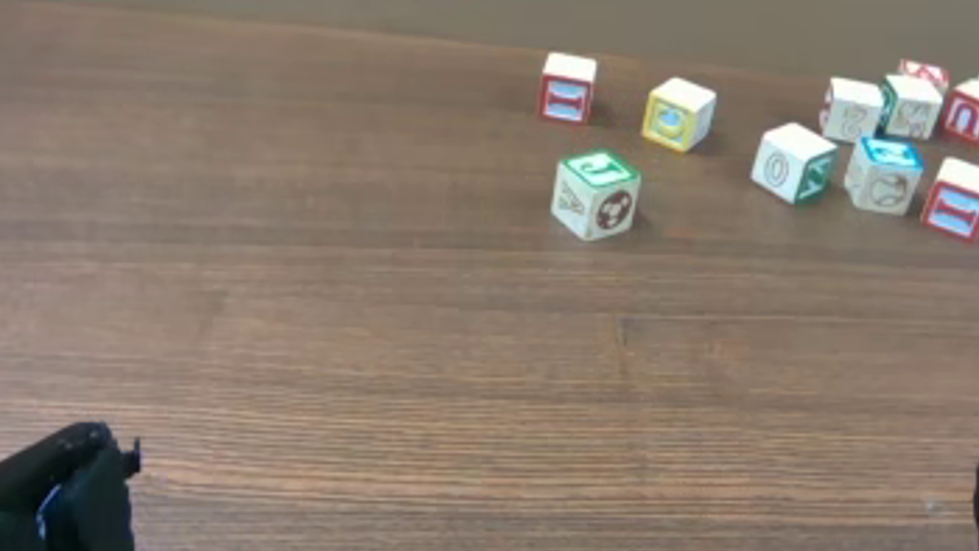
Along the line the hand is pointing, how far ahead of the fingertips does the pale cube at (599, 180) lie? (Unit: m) Along the gripper's pointing direction, the pale cube at (599, 180) lies ahead of the fingertips by 0.307 m.
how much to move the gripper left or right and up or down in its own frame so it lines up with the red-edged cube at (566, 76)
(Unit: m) In the gripper's frame, pointing the fingers straight at the red-edged cube at (566, 76) calls for a shift of 0.004 m to the left and 0.121 m down.
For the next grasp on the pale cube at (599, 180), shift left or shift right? The side of the gripper that the pale cube at (599, 180) is on is the right.
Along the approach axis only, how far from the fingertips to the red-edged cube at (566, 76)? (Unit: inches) The axial distance from the jaws to the red-edged cube at (566, 76) is 16.5 in.
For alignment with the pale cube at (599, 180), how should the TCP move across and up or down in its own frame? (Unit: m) The in-plane displacement from the gripper axis to the pale cube at (599, 180) amounts to 0.013 m to the right and 0.129 m down.
